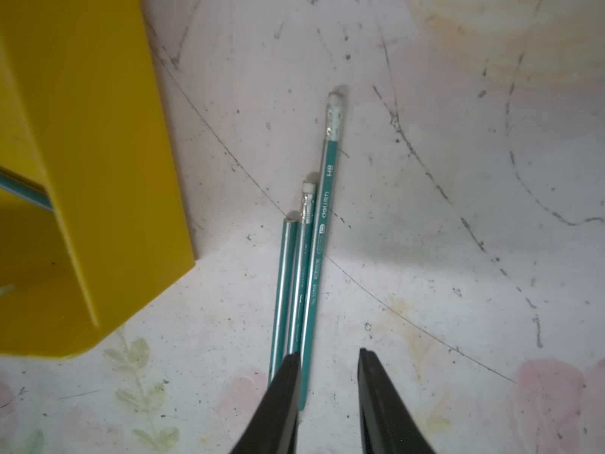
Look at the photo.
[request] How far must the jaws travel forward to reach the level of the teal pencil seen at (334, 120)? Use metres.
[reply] 0.061
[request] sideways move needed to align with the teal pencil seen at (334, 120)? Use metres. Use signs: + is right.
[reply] 0.002
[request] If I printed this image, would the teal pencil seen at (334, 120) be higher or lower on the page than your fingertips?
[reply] higher
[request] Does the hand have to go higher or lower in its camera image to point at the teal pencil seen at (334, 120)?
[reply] up
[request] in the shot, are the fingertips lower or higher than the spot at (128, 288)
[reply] lower
